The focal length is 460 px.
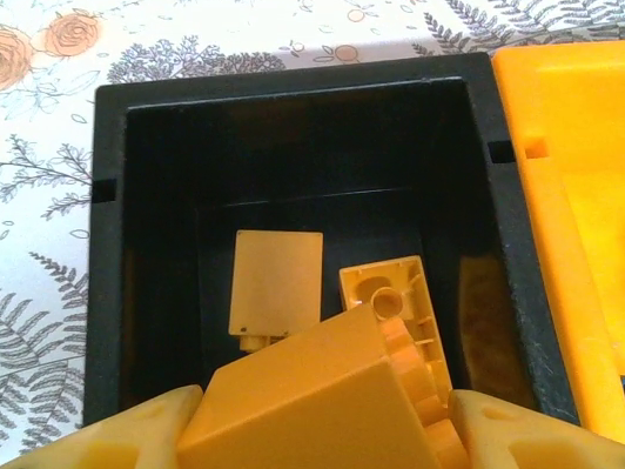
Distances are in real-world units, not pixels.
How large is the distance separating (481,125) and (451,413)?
0.09 meters

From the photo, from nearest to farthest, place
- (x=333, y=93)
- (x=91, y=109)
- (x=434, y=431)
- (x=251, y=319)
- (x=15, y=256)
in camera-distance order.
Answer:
(x=434, y=431), (x=333, y=93), (x=251, y=319), (x=15, y=256), (x=91, y=109)

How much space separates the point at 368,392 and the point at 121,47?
23.3 cm

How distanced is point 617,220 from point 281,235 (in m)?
0.15

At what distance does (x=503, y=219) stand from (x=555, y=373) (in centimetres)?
4.1

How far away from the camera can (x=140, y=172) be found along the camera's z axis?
141mm

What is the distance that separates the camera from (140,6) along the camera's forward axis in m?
0.24

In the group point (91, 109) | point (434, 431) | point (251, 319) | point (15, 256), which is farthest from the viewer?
point (91, 109)

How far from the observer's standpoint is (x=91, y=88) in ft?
0.75

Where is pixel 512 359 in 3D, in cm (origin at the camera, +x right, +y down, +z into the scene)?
(5.3, 3.3, 11.9)

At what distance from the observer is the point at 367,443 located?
0.07m

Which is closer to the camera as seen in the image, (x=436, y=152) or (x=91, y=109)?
(x=436, y=152)

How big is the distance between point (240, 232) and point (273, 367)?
92 millimetres

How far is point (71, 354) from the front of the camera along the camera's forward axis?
19.0 centimetres

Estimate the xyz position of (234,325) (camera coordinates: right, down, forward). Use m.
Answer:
(-0.027, 0.031, 0.159)

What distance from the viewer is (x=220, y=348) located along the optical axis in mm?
187

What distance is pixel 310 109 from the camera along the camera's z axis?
14.3 cm

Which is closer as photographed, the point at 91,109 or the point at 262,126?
the point at 262,126

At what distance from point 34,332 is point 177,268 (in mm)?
77

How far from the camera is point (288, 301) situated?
0.16 meters

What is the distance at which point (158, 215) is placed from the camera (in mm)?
154

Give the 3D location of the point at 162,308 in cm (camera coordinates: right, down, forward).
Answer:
(-4.8, 2.4, 14.7)
